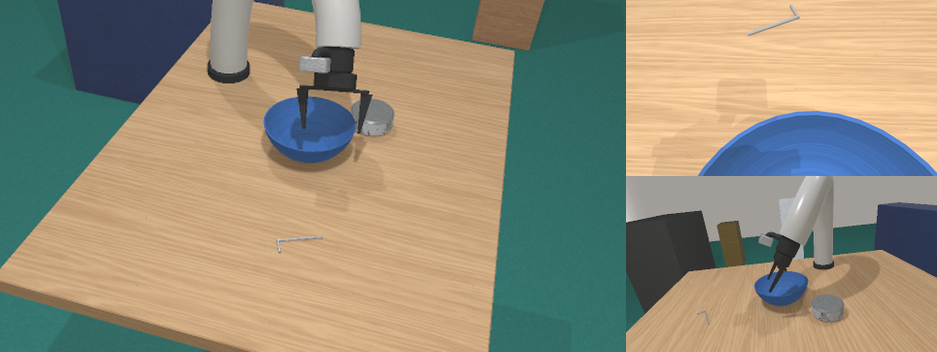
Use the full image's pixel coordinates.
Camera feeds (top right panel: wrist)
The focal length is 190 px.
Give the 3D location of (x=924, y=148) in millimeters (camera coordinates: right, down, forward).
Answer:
(128, 55, 170)

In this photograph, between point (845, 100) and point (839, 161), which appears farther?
point (845, 100)

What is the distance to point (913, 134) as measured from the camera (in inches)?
6.96

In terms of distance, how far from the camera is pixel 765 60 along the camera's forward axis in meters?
0.232

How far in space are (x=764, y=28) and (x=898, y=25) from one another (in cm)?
17.0

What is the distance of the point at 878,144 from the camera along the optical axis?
0.129 metres

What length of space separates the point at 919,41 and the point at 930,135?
113mm

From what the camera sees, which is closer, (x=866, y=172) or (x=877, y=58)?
(x=866, y=172)

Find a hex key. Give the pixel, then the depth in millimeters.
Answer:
[776,23], 254 millimeters

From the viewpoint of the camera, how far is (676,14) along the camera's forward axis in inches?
11.28

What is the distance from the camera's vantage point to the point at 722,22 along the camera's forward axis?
0.269 meters

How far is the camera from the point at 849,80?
209 mm

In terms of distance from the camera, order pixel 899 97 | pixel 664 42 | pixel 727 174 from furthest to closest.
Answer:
pixel 664 42, pixel 899 97, pixel 727 174

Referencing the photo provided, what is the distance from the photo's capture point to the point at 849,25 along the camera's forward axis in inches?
9.66

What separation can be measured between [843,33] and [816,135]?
0.493ft

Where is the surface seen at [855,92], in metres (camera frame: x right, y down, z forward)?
(0.079, 0.004, 0.202)

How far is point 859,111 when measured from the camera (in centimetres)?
19.2

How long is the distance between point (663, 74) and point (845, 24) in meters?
0.240
